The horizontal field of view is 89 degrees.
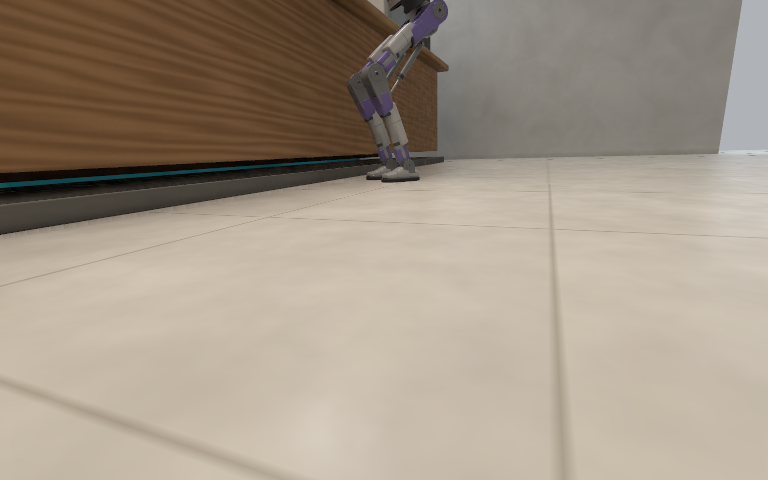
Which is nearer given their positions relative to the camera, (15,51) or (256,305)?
(256,305)

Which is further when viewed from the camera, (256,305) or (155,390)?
(256,305)

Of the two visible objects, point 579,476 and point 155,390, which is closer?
point 579,476

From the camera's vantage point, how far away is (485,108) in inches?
185.18

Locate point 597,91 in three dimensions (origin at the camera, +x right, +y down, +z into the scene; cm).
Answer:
(232.6, -161.8, 423.5)

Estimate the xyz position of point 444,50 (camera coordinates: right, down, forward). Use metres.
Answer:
(0.737, -2.308, 4.735)

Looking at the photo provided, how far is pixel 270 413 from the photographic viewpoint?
0.217 m

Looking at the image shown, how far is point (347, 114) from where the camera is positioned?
221.5 centimetres

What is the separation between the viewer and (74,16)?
93.0cm

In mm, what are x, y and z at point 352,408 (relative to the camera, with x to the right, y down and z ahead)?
(-18, 95, 219)

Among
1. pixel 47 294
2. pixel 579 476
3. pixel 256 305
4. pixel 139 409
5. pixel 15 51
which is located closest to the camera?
pixel 579 476

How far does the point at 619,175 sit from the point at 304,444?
191.2 centimetres

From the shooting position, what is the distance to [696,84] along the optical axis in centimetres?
390.6

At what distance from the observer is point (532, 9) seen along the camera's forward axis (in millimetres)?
4297

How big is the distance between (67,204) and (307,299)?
0.829 m

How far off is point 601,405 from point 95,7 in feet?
4.317

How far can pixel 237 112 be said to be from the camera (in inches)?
56.42

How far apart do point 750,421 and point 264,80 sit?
1.682 m

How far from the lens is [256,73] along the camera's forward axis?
1.514 metres

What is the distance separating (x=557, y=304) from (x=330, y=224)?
50.9 centimetres

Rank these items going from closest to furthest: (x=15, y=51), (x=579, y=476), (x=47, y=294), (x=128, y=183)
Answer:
(x=579, y=476), (x=47, y=294), (x=15, y=51), (x=128, y=183)

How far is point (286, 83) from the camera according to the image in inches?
66.49

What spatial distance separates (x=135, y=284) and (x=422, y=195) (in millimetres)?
890
